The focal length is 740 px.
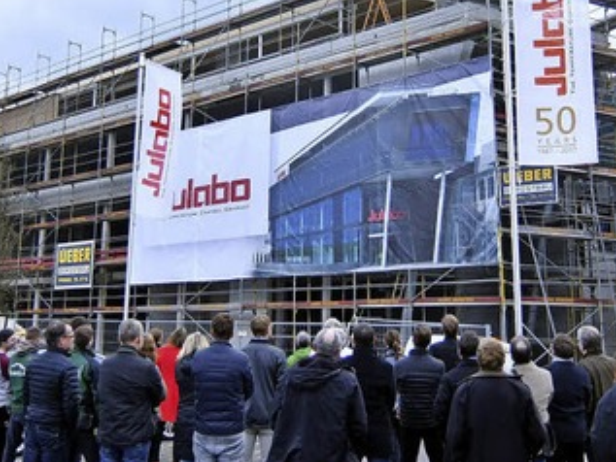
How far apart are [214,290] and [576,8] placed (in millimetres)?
13947

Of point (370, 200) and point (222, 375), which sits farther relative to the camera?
point (370, 200)

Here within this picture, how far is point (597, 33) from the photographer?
22928 mm

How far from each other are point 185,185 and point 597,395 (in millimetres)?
18072

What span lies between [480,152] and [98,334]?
630 inches

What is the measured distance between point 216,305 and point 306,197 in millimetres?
4975

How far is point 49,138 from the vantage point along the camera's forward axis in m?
30.4

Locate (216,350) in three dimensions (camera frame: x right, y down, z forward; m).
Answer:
(-0.67, 0.87, 5.34)

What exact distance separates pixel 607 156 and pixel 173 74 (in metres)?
12.8

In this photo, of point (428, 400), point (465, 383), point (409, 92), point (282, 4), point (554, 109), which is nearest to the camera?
point (465, 383)

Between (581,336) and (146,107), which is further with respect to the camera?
(146,107)

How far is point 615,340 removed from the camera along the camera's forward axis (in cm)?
1989

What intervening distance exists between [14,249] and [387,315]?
1541cm

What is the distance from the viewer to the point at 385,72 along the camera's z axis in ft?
72.5

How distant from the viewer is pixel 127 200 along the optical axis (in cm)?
2809

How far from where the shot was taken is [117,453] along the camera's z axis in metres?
5.17

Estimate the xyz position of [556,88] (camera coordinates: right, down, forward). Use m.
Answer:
(5.05, -2.91, 15.37)

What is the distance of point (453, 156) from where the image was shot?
18063mm

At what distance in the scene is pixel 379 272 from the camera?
19740 millimetres

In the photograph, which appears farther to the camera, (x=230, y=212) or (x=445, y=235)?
(x=230, y=212)

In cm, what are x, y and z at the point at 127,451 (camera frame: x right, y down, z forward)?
(-128, 156, 512)

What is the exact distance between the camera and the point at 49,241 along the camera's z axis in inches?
1259

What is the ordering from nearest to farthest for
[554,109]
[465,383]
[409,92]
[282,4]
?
[465,383]
[554,109]
[409,92]
[282,4]
